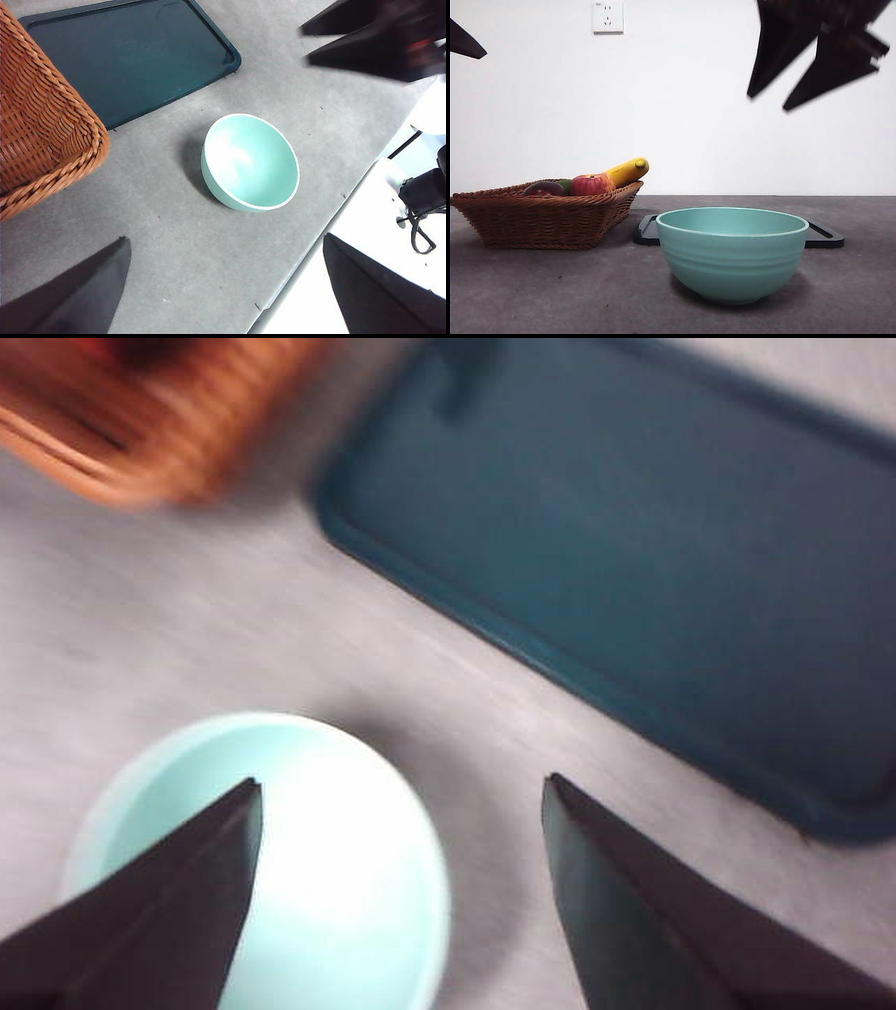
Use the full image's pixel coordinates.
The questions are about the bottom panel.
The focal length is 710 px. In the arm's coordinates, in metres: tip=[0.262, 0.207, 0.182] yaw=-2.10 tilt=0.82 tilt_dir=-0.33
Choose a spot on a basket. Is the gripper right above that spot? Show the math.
Basket: at (118, 392)
Spot straight below the gripper: (488, 885)
Error right in the picture: about -0.174 m
Error up in the picture: about 0.232 m
Picture right, in the arm's axes = (cos(yaw), sin(yaw)) = (cos(-2.10), sin(-2.10)) = (-0.505, -0.863)
Picture up, in the arm's axes = (-sin(yaw), cos(yaw)) = (0.863, -0.505)
Move = error right * picture right + error up * picture up = -0.174 * (-0.505, -0.863) + 0.232 * (0.863, -0.505) = (0.288, 0.033) m
Goal = tip + move = (0.262, 0.207) + (0.288, 0.033) = (0.550, 0.240) m
Length of the move = sqrt(0.288^2 + 0.033^2) = 0.290 m
Lined up (within 0.02 m)? 0.290 >= 0.02, so no
